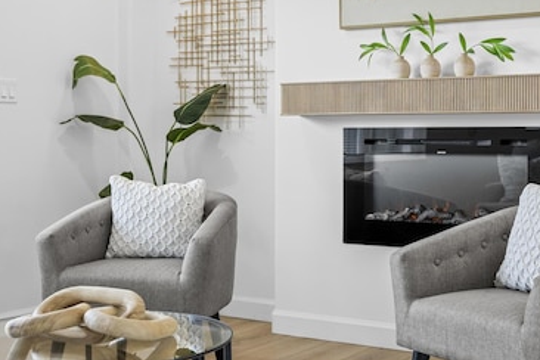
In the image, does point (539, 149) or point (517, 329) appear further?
point (539, 149)

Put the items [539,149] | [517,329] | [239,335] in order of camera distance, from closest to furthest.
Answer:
[517,329], [539,149], [239,335]

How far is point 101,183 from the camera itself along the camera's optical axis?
17.5ft

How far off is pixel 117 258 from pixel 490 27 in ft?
6.14

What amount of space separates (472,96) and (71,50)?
7.65 ft

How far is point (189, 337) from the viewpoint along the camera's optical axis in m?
2.54

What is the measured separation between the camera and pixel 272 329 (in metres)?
4.68

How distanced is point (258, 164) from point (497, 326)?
2562mm

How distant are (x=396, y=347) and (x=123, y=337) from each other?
6.82 feet

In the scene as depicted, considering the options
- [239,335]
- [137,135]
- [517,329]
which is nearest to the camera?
[517,329]

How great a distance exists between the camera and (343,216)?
4429 mm

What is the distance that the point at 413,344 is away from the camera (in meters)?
2.86

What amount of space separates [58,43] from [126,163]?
0.78m

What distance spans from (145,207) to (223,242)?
0.43 metres

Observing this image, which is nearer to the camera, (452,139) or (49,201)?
(452,139)

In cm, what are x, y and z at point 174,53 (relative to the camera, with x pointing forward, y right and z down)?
(534, -53, -71)

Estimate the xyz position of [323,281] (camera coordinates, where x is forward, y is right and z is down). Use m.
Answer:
(4.49, 0.26, 0.49)

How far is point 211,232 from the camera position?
3620 millimetres

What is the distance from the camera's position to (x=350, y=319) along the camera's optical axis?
440 cm

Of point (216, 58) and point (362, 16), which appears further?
point (216, 58)

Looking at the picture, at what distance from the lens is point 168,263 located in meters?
3.72

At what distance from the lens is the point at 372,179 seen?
4338mm

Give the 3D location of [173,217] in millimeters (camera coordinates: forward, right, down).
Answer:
(3876, -398, 157)
